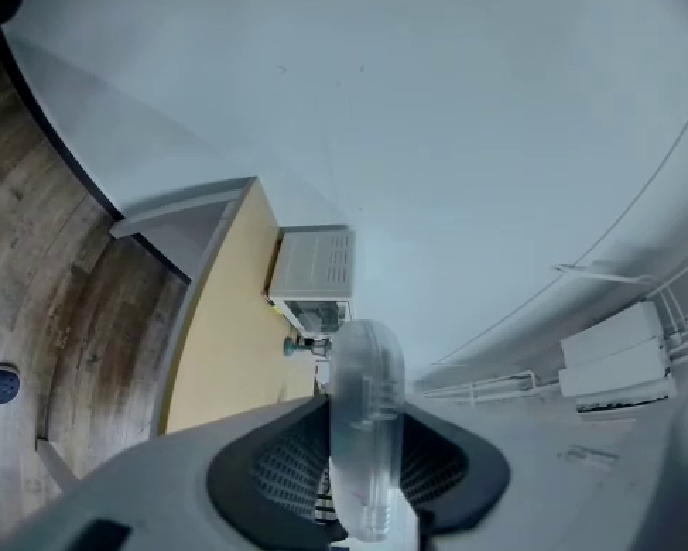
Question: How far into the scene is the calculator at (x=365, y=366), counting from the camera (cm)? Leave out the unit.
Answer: 9.3

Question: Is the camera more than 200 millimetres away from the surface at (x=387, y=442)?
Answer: Nope

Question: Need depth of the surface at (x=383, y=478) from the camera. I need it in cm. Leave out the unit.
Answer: 7.9

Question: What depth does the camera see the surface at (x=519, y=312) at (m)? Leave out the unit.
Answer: 1.163

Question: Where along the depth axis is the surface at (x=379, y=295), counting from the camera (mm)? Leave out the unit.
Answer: 1100

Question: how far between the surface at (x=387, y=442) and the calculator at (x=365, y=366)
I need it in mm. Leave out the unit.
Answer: 41

